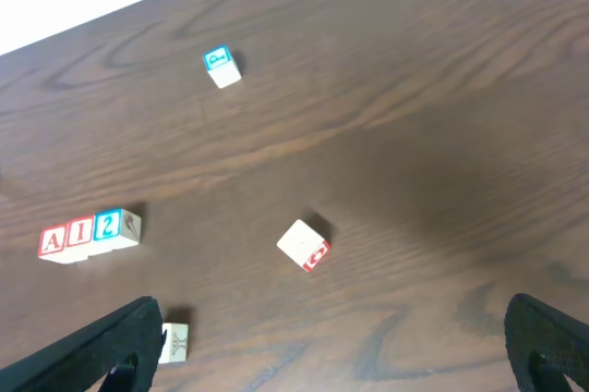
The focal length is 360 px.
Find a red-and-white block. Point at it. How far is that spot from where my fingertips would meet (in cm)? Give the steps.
Where the fingertips would meet: at (327, 324), depth ~ 9.5 cm
Red-and-white block: at (301, 244), depth ~ 29.9 cm
Ahead = object depth - fingertip depth = 29.9 - 9.5 = 20.4 cm
Right of the fingertips ~ -2.2 cm
Down from the fingertips ~ 0.7 cm
Total distance = sqrt(ahead**2 + right**2 + down**2) = sqrt(20.4**2 + (-2.2)**2 + 0.7**2) = 20.5 cm
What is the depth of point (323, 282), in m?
0.313
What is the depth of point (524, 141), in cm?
32.8
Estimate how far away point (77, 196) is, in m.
0.402
